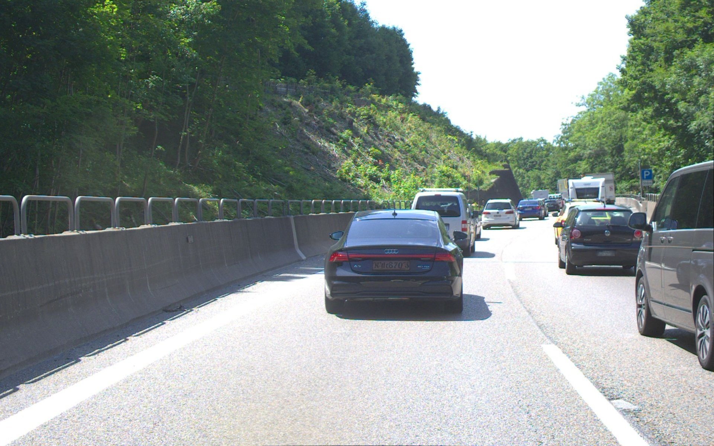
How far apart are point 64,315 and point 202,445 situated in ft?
18.1

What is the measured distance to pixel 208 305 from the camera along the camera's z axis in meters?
18.4

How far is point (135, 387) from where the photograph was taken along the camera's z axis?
33.6 ft

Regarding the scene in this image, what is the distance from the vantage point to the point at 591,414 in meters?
8.97

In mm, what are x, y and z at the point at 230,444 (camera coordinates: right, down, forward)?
(-761, 1375, 7789)

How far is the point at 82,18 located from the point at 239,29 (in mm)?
28576

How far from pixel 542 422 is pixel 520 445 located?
0.86 metres

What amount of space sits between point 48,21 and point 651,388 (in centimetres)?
4006

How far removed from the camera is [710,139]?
7829 cm

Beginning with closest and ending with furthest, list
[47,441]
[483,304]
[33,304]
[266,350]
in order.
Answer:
[47,441], [33,304], [266,350], [483,304]

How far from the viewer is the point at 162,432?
827 cm

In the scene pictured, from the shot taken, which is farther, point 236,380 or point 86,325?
point 86,325

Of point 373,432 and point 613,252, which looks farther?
point 613,252

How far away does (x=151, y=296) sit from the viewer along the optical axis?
16.7 m

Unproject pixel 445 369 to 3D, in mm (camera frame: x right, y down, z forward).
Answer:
(811, 1348, 11417)

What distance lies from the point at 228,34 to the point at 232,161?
7.55m

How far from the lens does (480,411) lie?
9139 mm

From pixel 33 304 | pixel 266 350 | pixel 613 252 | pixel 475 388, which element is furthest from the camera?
pixel 613 252

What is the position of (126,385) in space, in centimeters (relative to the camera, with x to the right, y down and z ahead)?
(-185, 134, 1029)

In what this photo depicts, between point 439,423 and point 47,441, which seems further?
point 439,423

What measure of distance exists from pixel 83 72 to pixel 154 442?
43.4 metres

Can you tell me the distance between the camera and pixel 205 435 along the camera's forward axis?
27.1 feet

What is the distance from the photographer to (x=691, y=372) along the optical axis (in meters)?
11.5
